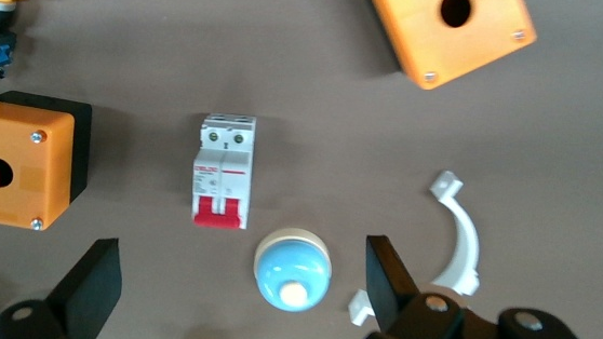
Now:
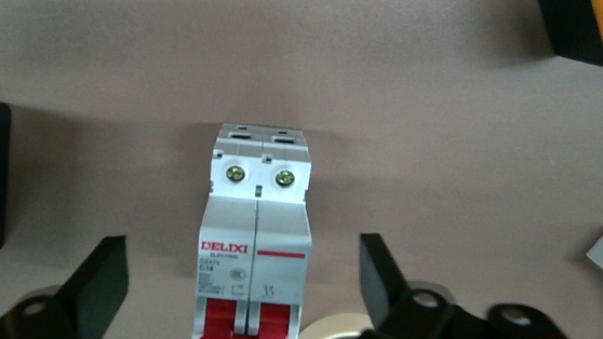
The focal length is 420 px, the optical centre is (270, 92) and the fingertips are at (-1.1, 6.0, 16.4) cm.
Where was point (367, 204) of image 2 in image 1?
[297, 159]
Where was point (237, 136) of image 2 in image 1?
[216, 118]
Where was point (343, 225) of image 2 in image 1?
[283, 172]
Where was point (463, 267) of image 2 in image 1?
[357, 198]
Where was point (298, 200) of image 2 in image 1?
[246, 150]
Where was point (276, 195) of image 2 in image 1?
[234, 148]
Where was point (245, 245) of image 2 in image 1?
[216, 168]
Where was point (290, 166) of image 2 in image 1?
[241, 132]
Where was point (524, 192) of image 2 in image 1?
[389, 152]
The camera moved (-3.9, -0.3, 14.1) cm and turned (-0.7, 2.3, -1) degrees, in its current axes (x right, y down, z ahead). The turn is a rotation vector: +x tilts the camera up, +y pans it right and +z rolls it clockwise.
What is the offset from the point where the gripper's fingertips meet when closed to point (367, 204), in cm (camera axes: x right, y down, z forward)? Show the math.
Match in image 1: (297, 159)
Lens distortion: small
Corrected for the turn = (297, 159) rotated by (0.7, -2.3, 1) degrees = (279, 154)
Disparity in x = 279 - 367 = -88 px
Pixels from centre = 279 - 270 = 9 px
Depth = (focal length * move right - pixels from centre * move ahead) / disparity = (420 * (-3.9) - 9 * 14.1) / (-88) = (-1638 - 126.9) / (-88) = -1764.9 / (-88) = 20.1 cm
Right of the camera = (x - centre x) * depth / focal length = (367 - 270) * 20.1 / 420 = 4.6 cm
Down from the camera = (y - centre y) * depth / focal length = (204 - 92) * 20.1 / 420 = 5.4 cm
Offset = (right, down, depth) - fingertips = (4.6, 5.4, 20.1) - (-1.1, 6.0, 16.4) = (5.7, -0.6, 3.7) cm
Would closing now pinch that exact spot? no
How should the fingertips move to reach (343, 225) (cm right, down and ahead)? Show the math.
Match in image 1: (283, 172)
Lens distortion: small
Corrected for the turn = (283, 172) rotated by (0.7, -2.3, 1) degrees = (265, 167)
Disparity in x = 265 - 343 = -78 px
Pixels from centre = 265 - 270 = -5 px
Depth = (focal length * move right - pixels from centre * move ahead) / disparity = (420 * (-3.9) - (-5) * 14.1) / (-78) = (-1638 - (-70.5)) / (-78) = -1567.5 / (-78) = 20.1 cm
Right of the camera = (x - centre x) * depth / focal length = (343 - 270) * 20.1 / 420 = 3.5 cm
Down from the camera = (y - centre y) * depth / focal length = (225 - 92) * 20.1 / 420 = 6.4 cm
Offset = (right, down, depth) - fingertips = (3.5, 6.4, 20.1) - (-1.1, 6.0, 16.4) = (4.6, 0.4, 3.7) cm
Would closing now pinch that exact spot? no
